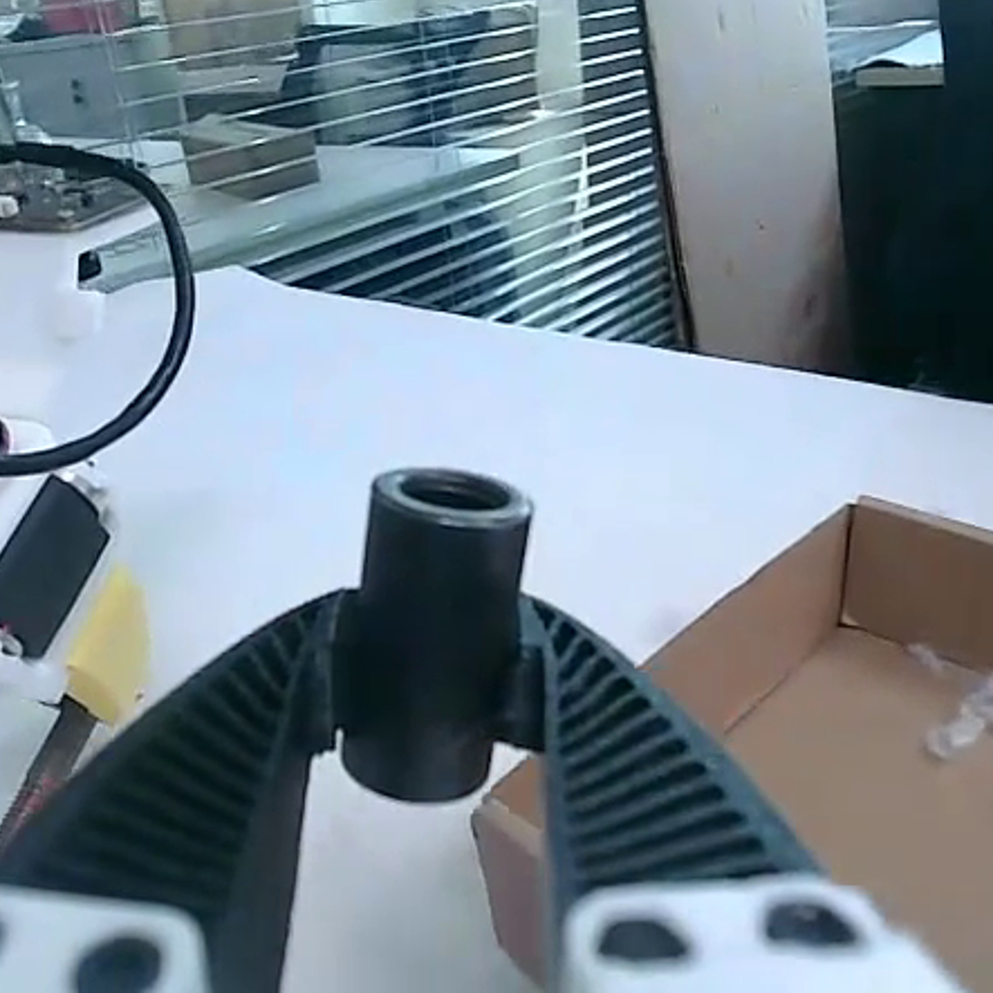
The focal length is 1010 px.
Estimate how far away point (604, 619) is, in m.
0.30
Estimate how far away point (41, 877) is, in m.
0.08
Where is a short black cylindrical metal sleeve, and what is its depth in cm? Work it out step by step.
Location: (442, 554)
Opposite edges: (405, 801), (452, 468)
Size in pixels = √((452 − 405)² + (801 − 468)²) = 336 px
Real size ≈ 3.7 cm
Depth = focal length × real size ÷ size in pixels = 1010 × 3.7 ÷ 336 = 11.1 cm
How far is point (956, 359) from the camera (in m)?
0.64
